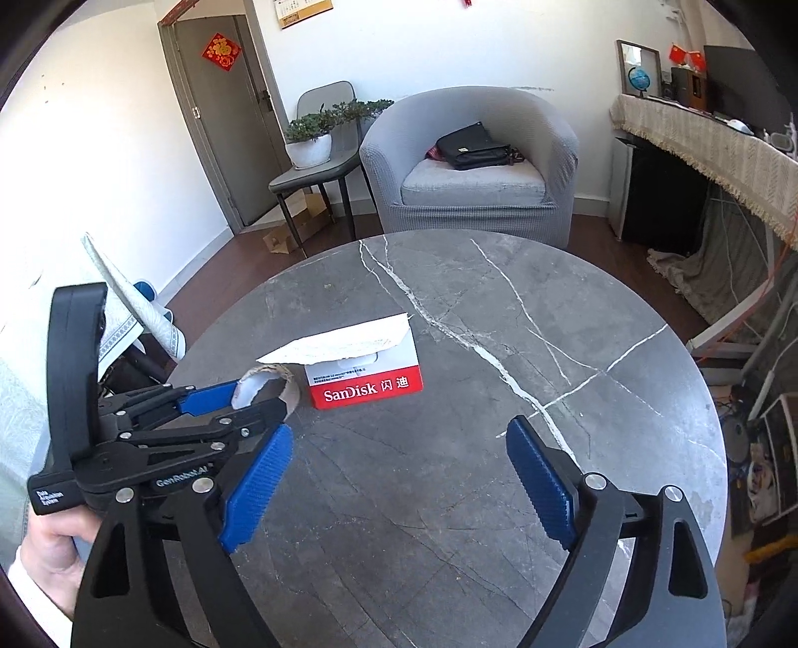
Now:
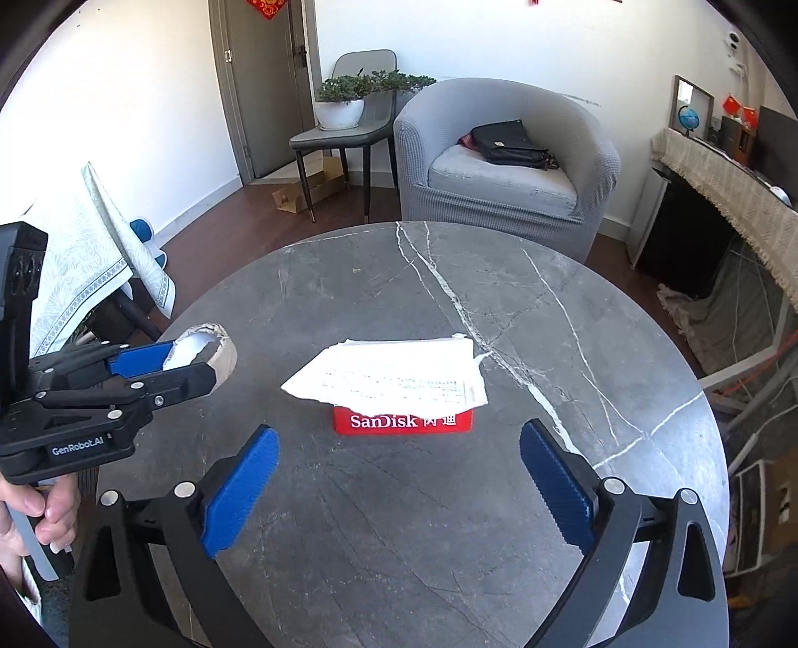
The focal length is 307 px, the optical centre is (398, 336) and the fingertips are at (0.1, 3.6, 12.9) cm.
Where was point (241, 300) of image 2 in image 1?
[238, 327]
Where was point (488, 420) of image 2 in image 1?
[438, 379]
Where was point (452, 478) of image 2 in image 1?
[410, 430]
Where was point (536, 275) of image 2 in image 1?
[482, 257]
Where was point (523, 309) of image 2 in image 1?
[470, 287]
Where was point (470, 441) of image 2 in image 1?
[424, 398]
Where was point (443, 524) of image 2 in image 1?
[404, 468]
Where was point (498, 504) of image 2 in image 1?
[453, 447]
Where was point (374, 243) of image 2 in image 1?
[341, 261]
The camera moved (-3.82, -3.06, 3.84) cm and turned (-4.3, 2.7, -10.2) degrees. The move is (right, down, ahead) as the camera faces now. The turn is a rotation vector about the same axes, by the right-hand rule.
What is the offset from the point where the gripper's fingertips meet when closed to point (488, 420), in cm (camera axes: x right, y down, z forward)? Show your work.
In image 1: (438, 379)
Lens distortion: too large to triangulate
Depth by eye ~ 16.4 cm
Right of the camera ~ 5.1 cm
Down from the camera ~ 4.8 cm
From the fingertips = (right, down, depth) - fingertips = (5.1, 4.8, 16.4) - (0.1, 3.6, 12.9) = (5.0, 1.2, 3.5) cm
Between the fingers? no
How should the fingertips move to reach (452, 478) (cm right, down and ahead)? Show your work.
In image 1: (410, 430)
Lens distortion: too large to triangulate
Depth by eye ~ 14.4 cm
Right of the camera ~ 2.8 cm
Down from the camera ~ 7.3 cm
From the fingertips = (right, down, depth) - fingertips = (2.8, 7.3, 14.4) - (0.1, 3.6, 12.9) = (2.7, 3.7, 1.5) cm
Between the fingers? no
